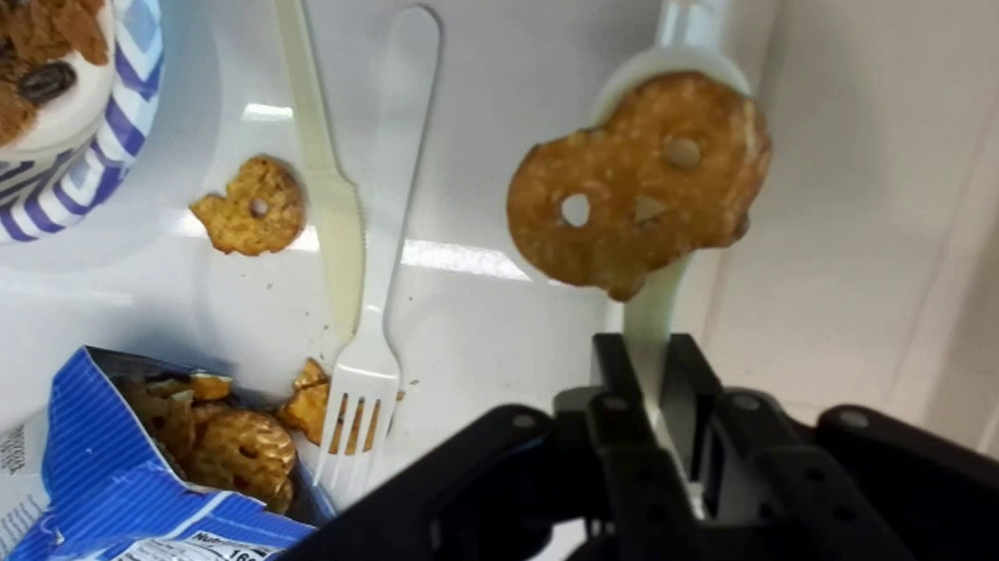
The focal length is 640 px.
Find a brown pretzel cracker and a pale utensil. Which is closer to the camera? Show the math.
Brown pretzel cracker: pixel (664, 169), depth ≈ 14.3 cm
Pale utensil: pixel (365, 375), depth ≈ 25.8 cm
Comparison: 14.3 < 25.8
Closer to the camera: brown pretzel cracker
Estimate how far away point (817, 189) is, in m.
0.23
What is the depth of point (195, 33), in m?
0.22
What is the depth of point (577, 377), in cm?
26.0
